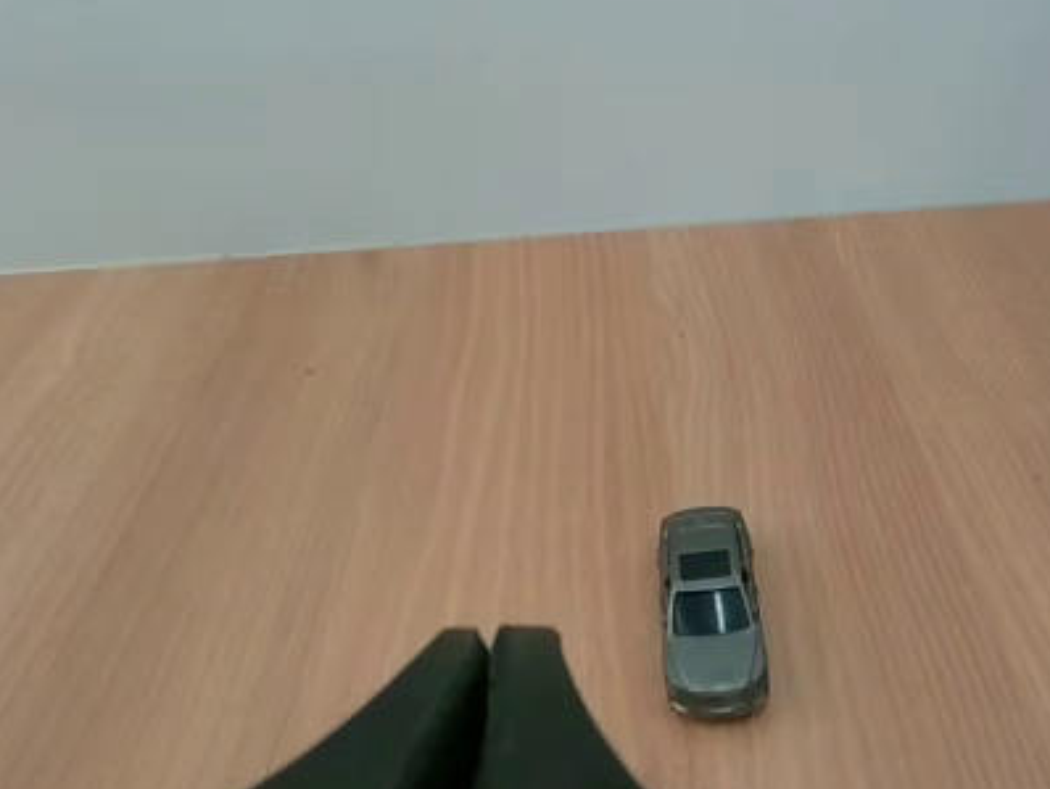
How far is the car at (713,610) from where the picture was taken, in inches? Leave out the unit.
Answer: 10.6
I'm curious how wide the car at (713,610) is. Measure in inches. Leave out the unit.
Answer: 1.0
